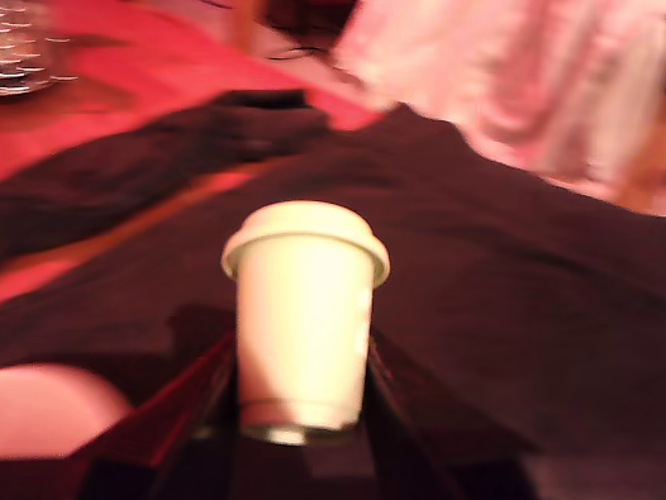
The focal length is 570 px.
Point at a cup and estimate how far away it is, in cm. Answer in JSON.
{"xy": [307, 262], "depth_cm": 10.4}
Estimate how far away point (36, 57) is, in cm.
46.3
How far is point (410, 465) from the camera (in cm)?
8.8
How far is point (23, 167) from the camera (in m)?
0.397
